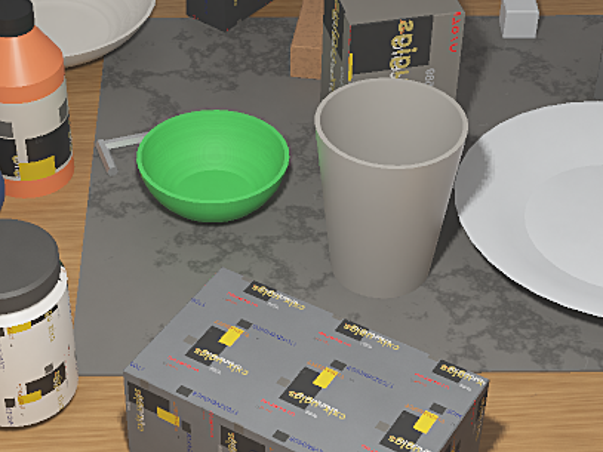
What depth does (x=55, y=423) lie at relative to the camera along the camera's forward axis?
834 mm

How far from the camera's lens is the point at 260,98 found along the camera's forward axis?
1.079 metres

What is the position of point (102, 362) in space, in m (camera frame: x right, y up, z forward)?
(-0.119, -0.081, 0.869)

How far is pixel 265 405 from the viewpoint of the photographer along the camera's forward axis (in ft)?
2.468

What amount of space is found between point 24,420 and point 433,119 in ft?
1.005

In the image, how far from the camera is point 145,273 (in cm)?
93.0

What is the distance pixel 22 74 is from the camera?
0.929 metres

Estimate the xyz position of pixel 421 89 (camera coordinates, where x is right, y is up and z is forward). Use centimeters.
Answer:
(7.3, 8.3, 89.8)

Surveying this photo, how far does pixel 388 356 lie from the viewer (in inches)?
30.77

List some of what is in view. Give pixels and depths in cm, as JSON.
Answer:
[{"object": "block", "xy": [519, 17], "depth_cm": 113.3}, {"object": "bottle", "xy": [22, 101], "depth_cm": 93.7}, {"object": "cup", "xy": [381, 199], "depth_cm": 85.3}]

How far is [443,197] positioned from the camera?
0.874 meters

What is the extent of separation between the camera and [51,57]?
37.10 inches
